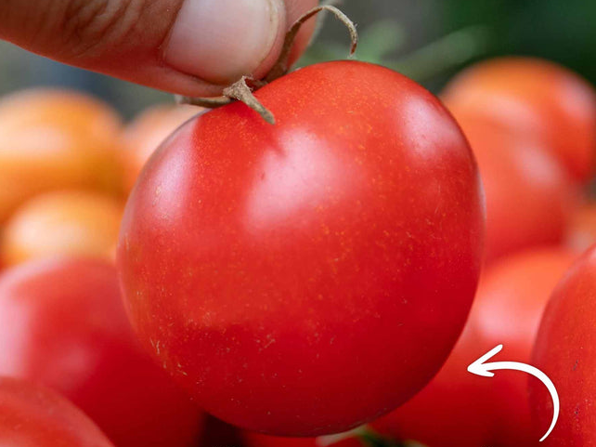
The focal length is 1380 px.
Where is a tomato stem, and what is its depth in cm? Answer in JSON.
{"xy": [279, 66], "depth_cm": 19.9}
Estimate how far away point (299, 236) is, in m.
0.17
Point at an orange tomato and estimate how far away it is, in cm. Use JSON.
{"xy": [33, 151], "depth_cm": 34.5}
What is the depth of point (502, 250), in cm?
26.9
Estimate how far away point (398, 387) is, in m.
0.18
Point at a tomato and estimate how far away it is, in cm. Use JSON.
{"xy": [307, 250], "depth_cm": 17.1}
